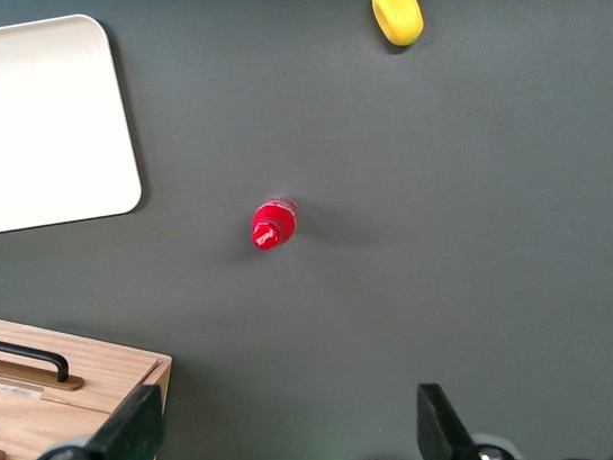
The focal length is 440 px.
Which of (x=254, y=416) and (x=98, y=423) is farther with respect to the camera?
(x=254, y=416)

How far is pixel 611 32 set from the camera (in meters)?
0.577

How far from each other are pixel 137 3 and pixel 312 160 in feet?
1.005

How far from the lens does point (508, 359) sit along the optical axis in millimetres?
655

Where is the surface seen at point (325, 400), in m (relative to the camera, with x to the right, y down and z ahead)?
(0.030, 0.268, 0.670)

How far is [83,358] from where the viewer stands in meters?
0.602

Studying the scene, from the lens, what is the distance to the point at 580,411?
66.9cm

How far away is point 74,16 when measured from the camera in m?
0.578

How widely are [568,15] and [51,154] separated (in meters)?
0.728

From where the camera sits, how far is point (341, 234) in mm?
626

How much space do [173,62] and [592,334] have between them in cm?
72.9

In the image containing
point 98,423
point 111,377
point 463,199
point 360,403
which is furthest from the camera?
point 360,403

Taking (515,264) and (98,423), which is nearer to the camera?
(98,423)

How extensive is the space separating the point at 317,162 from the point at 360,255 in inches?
5.81

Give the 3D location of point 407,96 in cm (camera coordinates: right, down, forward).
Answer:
(13.8, -18.2, 59.3)

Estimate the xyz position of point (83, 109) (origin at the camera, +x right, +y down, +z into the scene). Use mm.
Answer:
(-305, -165, 599)

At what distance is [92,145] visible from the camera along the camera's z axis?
60.6cm

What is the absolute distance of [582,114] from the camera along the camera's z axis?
594 millimetres

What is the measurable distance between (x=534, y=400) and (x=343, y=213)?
0.428 metres

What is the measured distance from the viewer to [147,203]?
62.1cm

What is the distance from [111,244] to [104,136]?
0.153 m

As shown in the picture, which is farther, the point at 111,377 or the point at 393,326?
the point at 393,326

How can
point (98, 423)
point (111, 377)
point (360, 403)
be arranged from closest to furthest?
point (98, 423) → point (111, 377) → point (360, 403)
